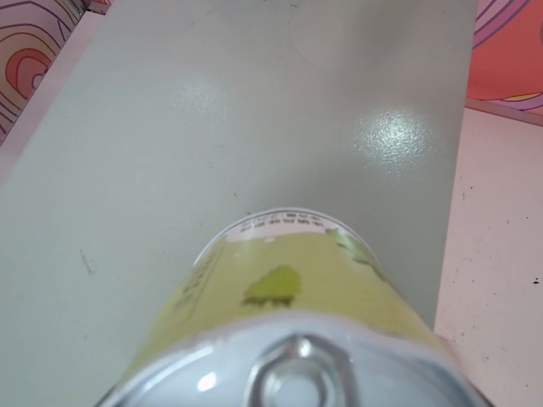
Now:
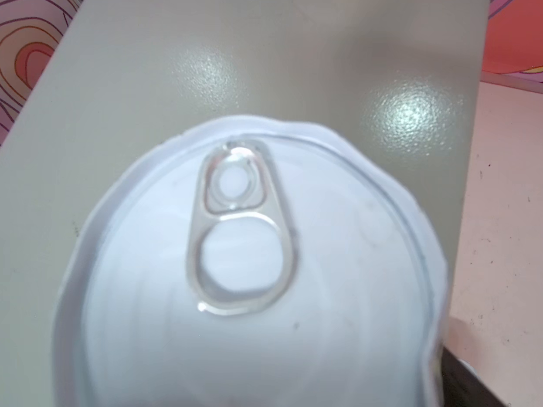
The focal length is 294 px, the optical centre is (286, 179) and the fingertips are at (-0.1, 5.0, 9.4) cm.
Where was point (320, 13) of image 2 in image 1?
[318, 56]
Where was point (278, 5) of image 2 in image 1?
[279, 46]
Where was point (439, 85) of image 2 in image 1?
[425, 113]
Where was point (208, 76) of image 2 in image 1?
[210, 103]
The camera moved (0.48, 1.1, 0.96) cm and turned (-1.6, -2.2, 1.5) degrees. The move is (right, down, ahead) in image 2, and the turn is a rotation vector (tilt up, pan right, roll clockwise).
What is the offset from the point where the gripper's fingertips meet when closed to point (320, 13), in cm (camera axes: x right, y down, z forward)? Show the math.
Match in image 1: (318, 56)
Lens distortion: small
Corrected for the turn = (318, 56) rotated by (1.6, 2.2, -1.5) degrees = (327, 45)
Parallax in y = 45 - 13 = 32 px
Pixels from centre = 45 - 179 = -134 px
Depth = (focal length * move down - pixels from centre * move ahead) / parallax = (294 * 1.1 - (-134) * 0.96) / 32 = (323.4 - (-128.64)) / 32 = 452.04 / 32 = 14.1 cm
Right of the camera ~ 1.7 cm
Down from the camera ~ -7.5 cm
From the fingertips = (right, down, depth) - fingertips = (1.7, -7.5, 14.1) - (-0.1, 5.0, 9.4) = (1.8, -12.5, 4.7) cm
Between the fingers? no
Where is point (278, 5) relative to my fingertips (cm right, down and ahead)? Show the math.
Match in image 1: (279, 46)
Lens distortion: small
Corrected for the turn = (279, 46) rotated by (1.6, 2.2, -1.5) degrees = (287, 36)
Parallax in y = 36 - 5 = 31 px
Pixels from centre = 36 - 179 = -143 px
Depth = (focal length * move down - pixels from centre * move ahead) / parallax = (294 * 1.1 - (-143) * 0.96) / 31 = (323.4 - (-137.28)) / 31 = 460.68 / 31 = 14.9 cm
Right of the camera ~ -0.4 cm
Down from the camera ~ -8.4 cm
From the fingertips = (right, down, depth) - fingertips = (-0.4, -8.4, 14.9) - (-0.1, 5.0, 9.4) = (-0.3, -13.4, 5.5) cm
Between the fingers? no
